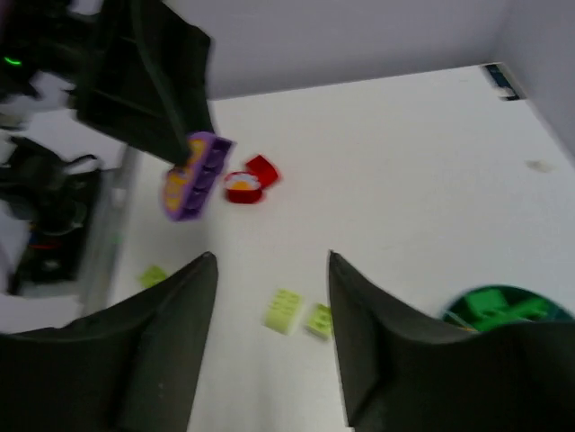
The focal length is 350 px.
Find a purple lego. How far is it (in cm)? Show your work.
Position in the image: (189, 186)
Endpoints: (171, 218), (213, 134)
Size in pixels = sqrt((213 - 171)**2 + (218 - 134)**2) = 94 px
Real size ~ 6.1 cm
Distance from the camera = focal length * real size / size in pixels = 350 * 6.1 / 94 = 22.7 cm
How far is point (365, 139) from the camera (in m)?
0.598
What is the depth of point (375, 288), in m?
0.105
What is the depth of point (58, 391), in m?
0.053
